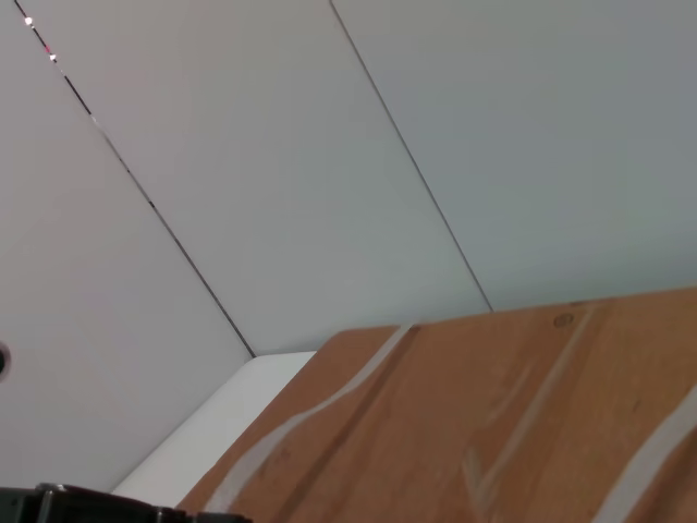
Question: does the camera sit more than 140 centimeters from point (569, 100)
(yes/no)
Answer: no

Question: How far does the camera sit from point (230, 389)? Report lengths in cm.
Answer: 94.1 centimeters

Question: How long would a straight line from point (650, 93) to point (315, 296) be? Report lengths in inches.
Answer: 19.1 inches

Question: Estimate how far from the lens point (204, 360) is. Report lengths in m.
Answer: 0.939 meters

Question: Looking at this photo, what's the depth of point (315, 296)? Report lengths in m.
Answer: 0.880 meters

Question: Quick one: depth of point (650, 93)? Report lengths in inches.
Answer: 21.4 inches

